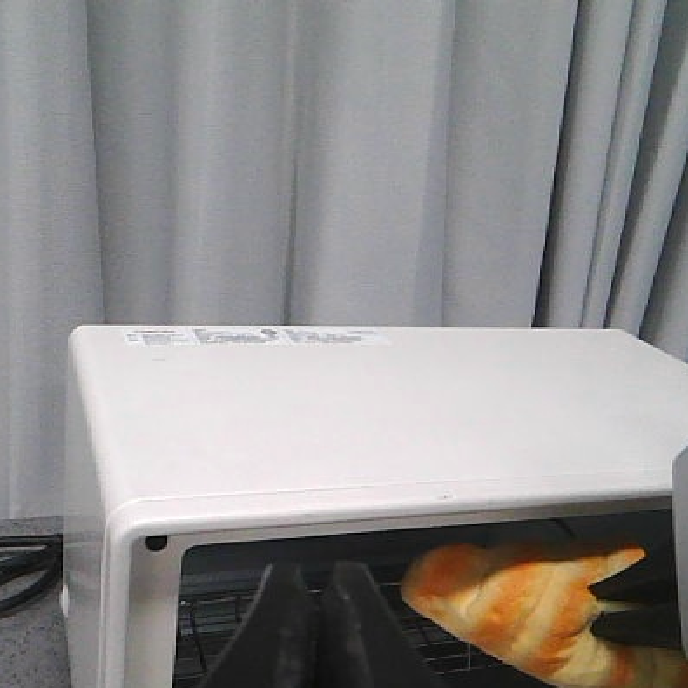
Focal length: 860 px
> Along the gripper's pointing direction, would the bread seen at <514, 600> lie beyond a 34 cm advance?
No
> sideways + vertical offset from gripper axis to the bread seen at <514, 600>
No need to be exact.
The sideways and vertical offset from the gripper's axis to the bread seen at <514, 600> is 8 cm right and 12 cm down.
